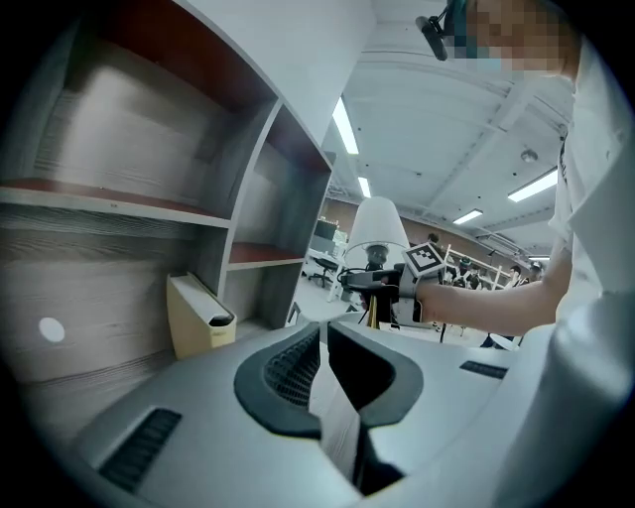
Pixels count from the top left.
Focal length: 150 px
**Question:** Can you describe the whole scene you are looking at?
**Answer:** A wooden shelving unit with reddish boards fills the left side, with a beige file holder in a lower compartment. On the right, a person in a white top reaches out an arm near a device with a black-and-white square marker, and a lamp with a white shade stands behind it. The background is a bright indoor room with ceiling lights and office chairs, and your gripper is in the foreground.

**Question:** Where along the depth axis is the point at (399,191), counting from the camera? In centimetres, please.
**Answer:** Approx. 350.7 cm

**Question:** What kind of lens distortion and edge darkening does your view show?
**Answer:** Fisheye curvature with dark corners

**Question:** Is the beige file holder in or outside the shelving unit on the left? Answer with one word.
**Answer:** In

**Question:** From this vantage point, how far off is the beige bin at pixel (197,318)? In centimetres, please.
**Answer:** Approx. 15.9 cm

